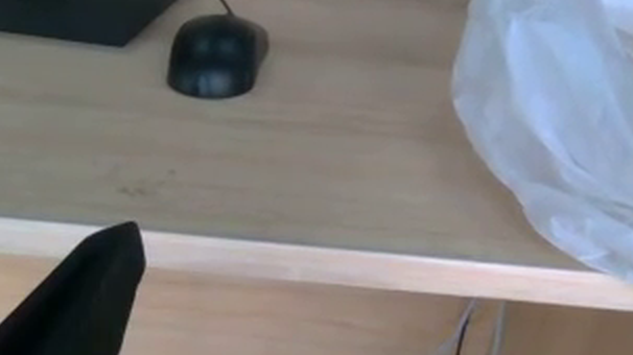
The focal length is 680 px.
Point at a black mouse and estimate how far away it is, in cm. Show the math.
Pixel: (218, 51)
Edges: (170, 56), (264, 56)
Span in pixels = 264 - 170 = 94 px
True span ~ 5.6 cm
Depth = focal length * true span / span in pixels = 680 * 5.6 / 94 = 40.5 cm
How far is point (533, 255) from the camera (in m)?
0.290
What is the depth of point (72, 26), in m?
0.454
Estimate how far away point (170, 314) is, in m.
0.953
